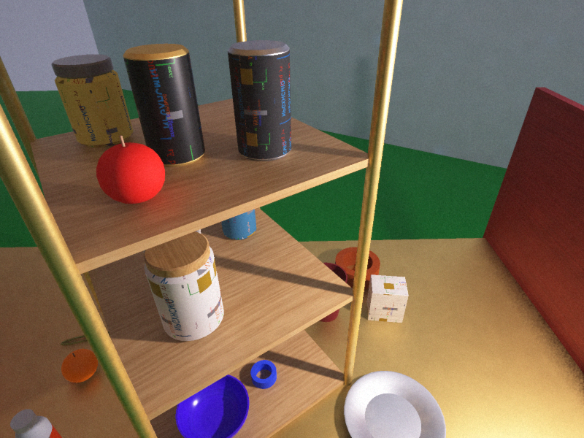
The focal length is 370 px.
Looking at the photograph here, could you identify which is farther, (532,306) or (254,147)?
(532,306)

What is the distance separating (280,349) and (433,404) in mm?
303

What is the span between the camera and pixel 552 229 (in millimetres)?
797

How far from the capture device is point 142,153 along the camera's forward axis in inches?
13.25

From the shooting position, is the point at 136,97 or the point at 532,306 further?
the point at 532,306

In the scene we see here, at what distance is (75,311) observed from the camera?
11.82 inches

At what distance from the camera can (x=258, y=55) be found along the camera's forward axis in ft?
1.195

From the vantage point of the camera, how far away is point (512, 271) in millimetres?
946

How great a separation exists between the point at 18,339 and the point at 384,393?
2.585 feet

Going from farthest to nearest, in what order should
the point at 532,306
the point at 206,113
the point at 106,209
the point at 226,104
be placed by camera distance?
the point at 532,306 > the point at 226,104 > the point at 206,113 > the point at 106,209

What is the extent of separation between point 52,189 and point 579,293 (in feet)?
2.975

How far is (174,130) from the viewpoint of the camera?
0.400 meters

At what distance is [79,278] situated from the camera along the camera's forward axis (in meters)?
0.291

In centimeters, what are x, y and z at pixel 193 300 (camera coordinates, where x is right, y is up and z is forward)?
(-12.4, -10.2, 46.1)

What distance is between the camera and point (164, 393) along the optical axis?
444mm

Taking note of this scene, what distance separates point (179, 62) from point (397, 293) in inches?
24.37

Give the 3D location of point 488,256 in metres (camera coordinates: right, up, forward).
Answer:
(0.541, -0.103, 1.007)
